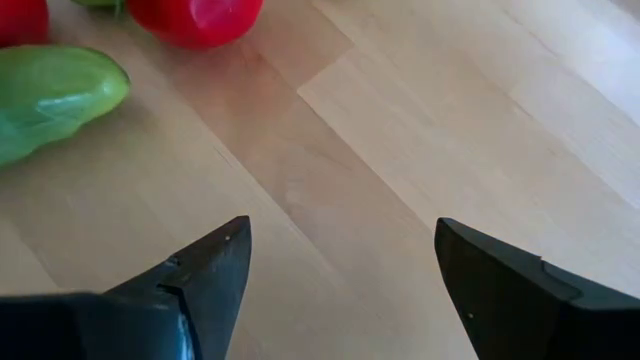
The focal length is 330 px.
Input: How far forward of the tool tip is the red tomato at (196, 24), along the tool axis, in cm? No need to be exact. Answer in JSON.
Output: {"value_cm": 6}
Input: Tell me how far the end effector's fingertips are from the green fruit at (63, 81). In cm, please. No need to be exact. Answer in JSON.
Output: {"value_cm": 13}
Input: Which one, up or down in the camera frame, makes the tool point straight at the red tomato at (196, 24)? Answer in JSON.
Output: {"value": "up"}
